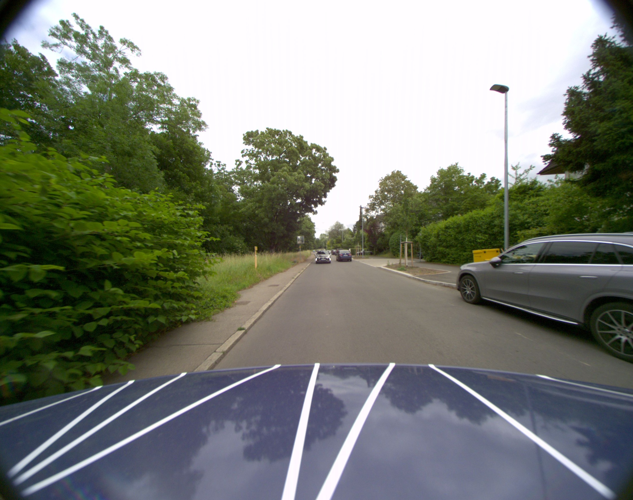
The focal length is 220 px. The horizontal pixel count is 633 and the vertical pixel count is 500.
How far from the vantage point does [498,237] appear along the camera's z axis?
1384cm

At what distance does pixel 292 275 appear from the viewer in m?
14.0

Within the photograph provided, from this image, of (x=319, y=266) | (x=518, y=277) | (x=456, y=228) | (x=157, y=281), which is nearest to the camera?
(x=157, y=281)

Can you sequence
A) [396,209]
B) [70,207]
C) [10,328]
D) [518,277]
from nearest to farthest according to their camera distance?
[10,328] < [70,207] < [518,277] < [396,209]

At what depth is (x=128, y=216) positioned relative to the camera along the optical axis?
3.25m

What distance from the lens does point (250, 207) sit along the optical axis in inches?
1077

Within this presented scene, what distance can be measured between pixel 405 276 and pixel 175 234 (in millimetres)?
10751

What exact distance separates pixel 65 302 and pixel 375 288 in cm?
853

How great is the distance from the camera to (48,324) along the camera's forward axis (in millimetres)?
2041

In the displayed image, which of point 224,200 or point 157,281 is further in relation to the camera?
point 224,200

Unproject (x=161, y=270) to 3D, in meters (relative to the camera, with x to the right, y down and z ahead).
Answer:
(-1.97, 0.23, 2.80)

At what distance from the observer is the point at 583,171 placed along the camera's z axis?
6210mm

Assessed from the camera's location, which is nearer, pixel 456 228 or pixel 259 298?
pixel 259 298

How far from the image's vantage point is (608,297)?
112 inches

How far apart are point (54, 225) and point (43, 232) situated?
1.36 ft

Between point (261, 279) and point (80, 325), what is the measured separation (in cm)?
881

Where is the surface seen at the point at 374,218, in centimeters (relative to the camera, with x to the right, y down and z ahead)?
(1030, -618, 4040)

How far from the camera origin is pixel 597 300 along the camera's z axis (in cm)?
298

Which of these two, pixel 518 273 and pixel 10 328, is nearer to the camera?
pixel 10 328

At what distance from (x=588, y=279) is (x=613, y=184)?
4.14 m

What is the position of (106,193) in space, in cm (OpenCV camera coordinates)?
(-257, -71, 271)

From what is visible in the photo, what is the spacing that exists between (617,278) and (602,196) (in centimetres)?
427

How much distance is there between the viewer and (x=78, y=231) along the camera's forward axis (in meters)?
2.29
